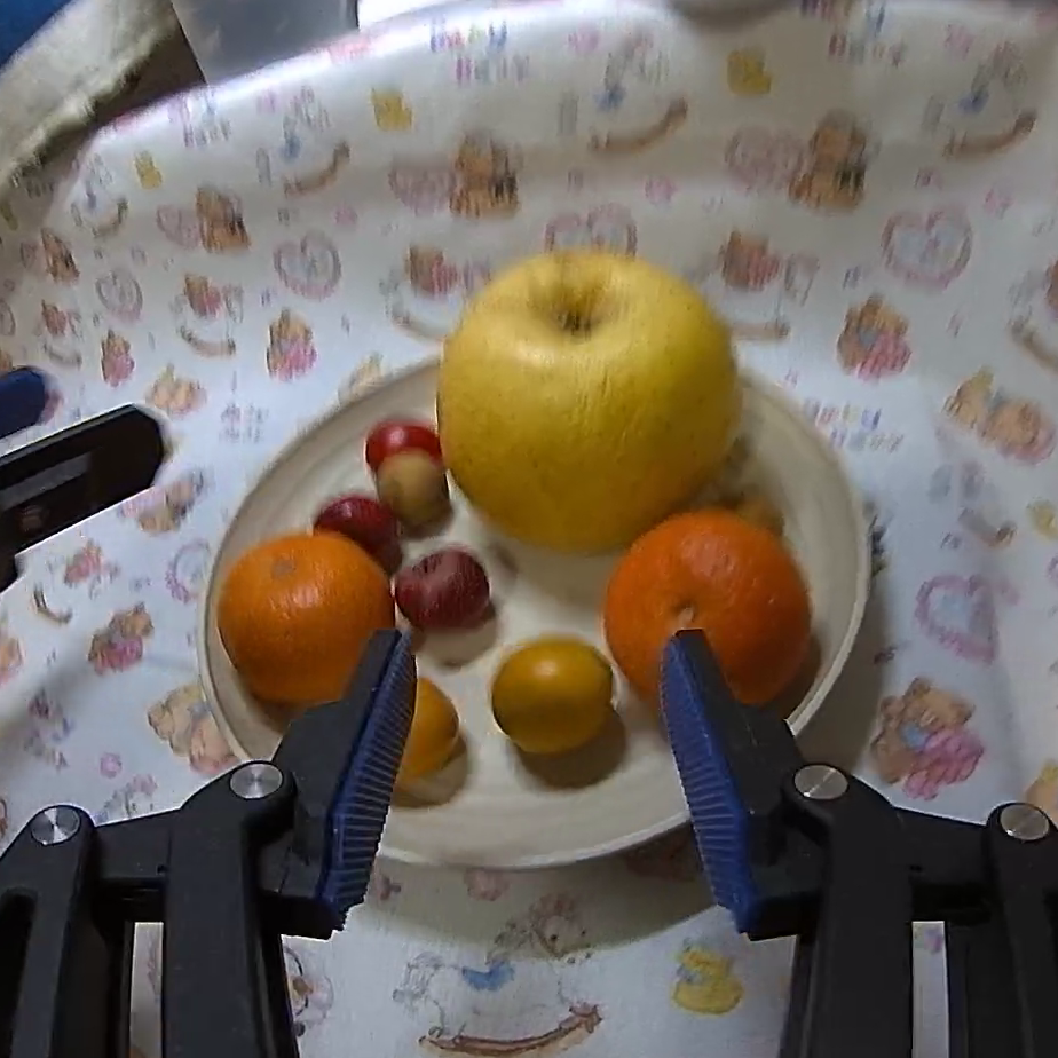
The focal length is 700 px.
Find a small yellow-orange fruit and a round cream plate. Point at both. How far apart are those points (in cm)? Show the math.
Small yellow-orange fruit: pixel (551, 693), depth ≈ 15.1 cm
Round cream plate: pixel (838, 609), depth ≈ 16.4 cm
Difference in the image plane ≈ 7.4 cm
Depth difference = 16.4 − 15.1 = 1.3 cm
Distance = √(difference in the image plane² + depth difference²) = √(7.4² + 1.3²) = 7.5 cm
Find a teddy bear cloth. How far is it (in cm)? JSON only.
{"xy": [1052, 495], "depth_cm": 22.4}
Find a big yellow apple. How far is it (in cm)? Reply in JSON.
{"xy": [586, 399], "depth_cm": 16.8}
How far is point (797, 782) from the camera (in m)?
0.074
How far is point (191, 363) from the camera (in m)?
0.346
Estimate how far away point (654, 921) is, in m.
0.135
